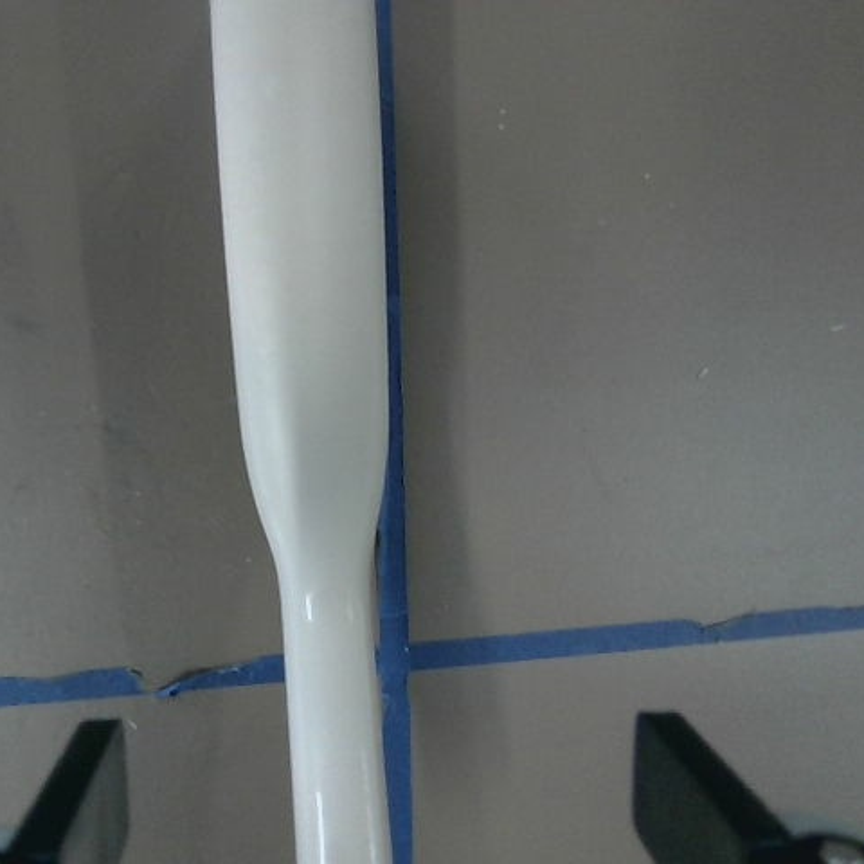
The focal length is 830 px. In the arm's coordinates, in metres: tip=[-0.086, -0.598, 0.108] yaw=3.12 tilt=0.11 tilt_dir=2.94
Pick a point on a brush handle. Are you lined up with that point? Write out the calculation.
Brush handle: at (296, 62)
Spot straight below the gripper: (340, 643)
Gap right in the image ≈ -0.009 m
Gap up in the image ≈ 0.139 m
Image right, in the arm's axes = (cos(yaw), sin(yaw)) = (cos(3.12), sin(3.12)) = (-1.000, 0.022)
Image up, in the arm's axes = (-sin(yaw), cos(yaw)) = (-0.022, -1.000)
Move = gap right × image right + gap up × image up = -0.009 × (-1.000, 0.022) + 0.139 × (-0.022, -1.000) = (0.006, -0.139) m
New position = tip + move = (-0.086, -0.598) + (0.006, -0.139) = (-0.080, -0.737) m
Distance to move = √(0.006² + (-0.139)²) = 0.139 m
Lined up (within 0.02 m)? 0.139 ≥ 0.02, so no
